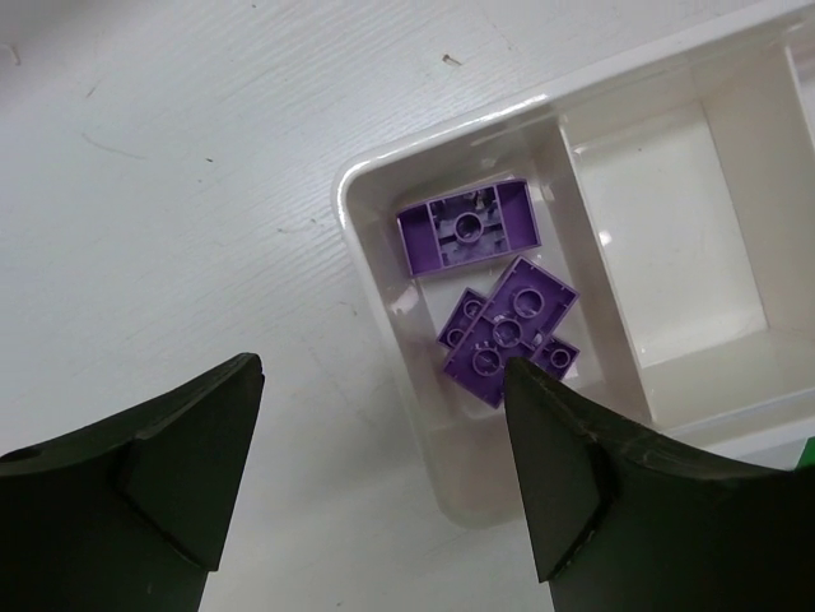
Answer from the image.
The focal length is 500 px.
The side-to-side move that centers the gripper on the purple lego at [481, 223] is 41 mm to the right.
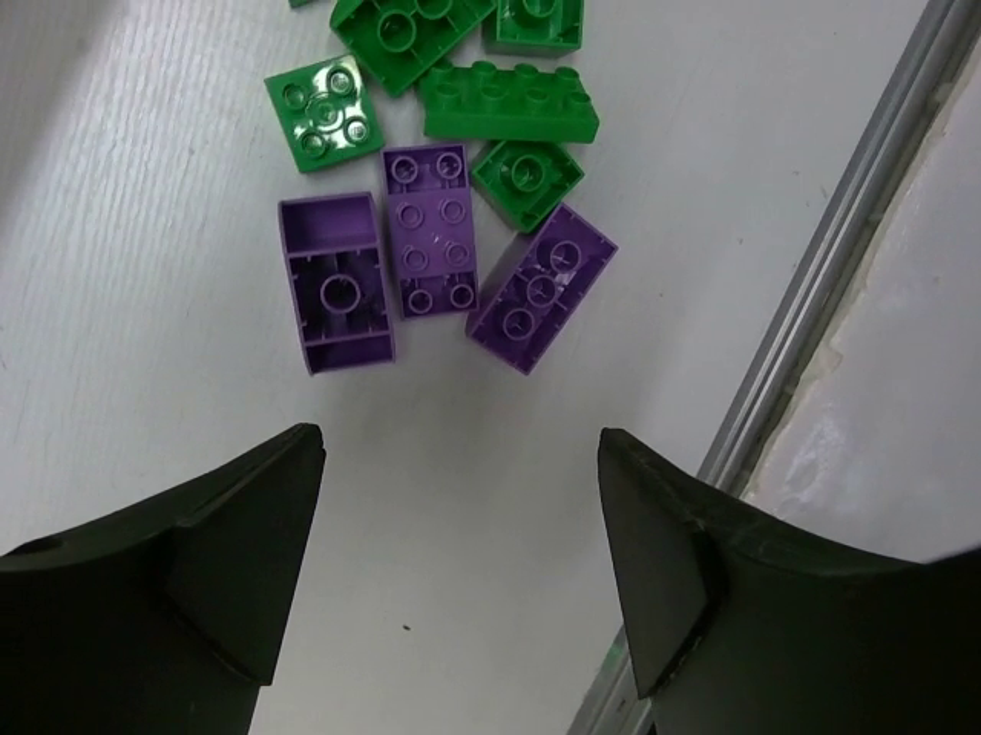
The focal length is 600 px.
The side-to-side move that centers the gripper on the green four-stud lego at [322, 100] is 49 mm to the left.
